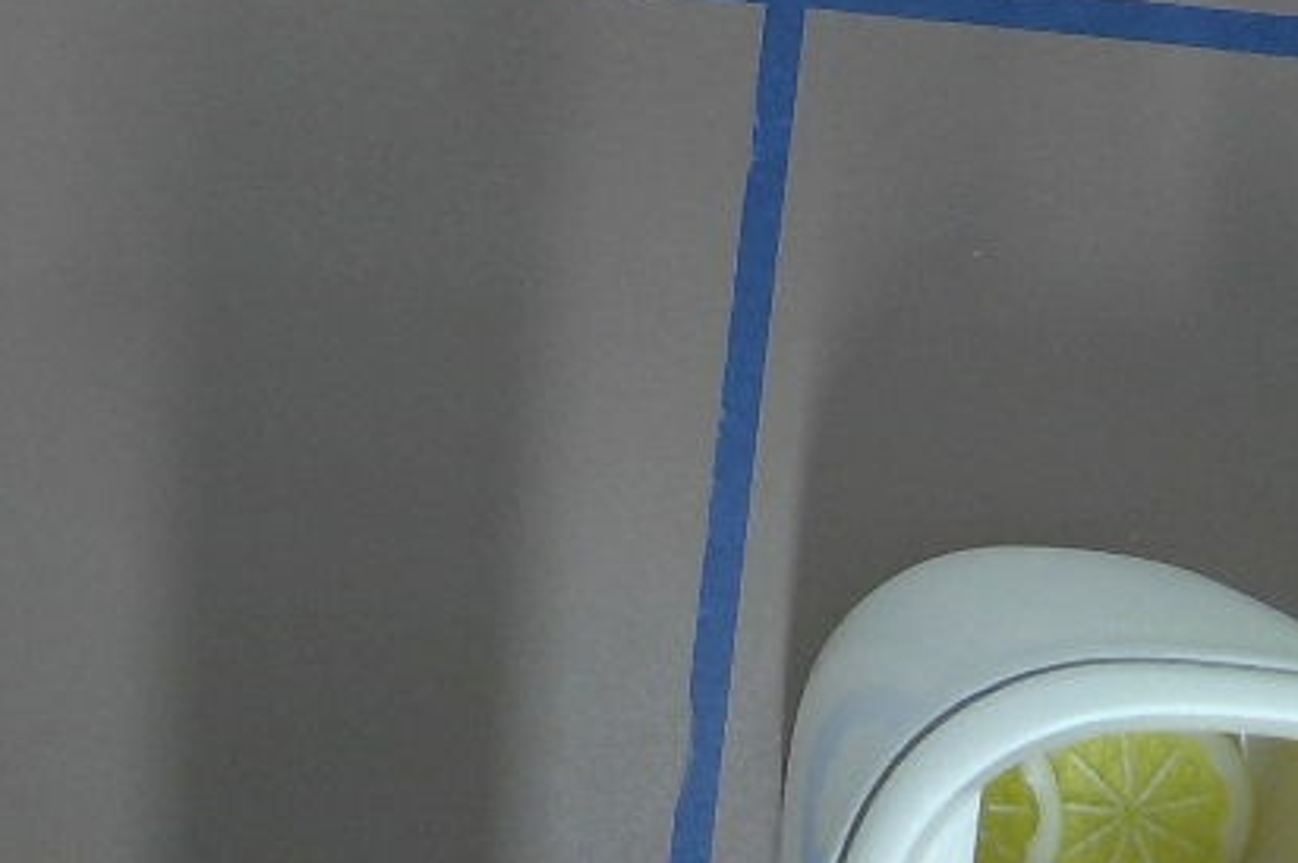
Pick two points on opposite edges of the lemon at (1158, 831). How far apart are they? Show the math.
Physical span ≈ 4.6 cm
Edges: (1063, 831), (1246, 831)
Span in the image = 1246 − 1063 = 183 px
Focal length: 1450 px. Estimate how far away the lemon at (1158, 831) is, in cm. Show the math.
Distance = focal length × physical span ÷ span in the image = 1450 × 4.6 ÷ 183 = 36.4 cm
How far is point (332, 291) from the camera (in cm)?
37.4
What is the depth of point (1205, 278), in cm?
36.7
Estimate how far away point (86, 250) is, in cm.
37.5
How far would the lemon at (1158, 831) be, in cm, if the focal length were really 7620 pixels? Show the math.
Distance = focal length × physical span ÷ span in the image = 7620 × 4.6 ÷ 183 = 191.5 cm
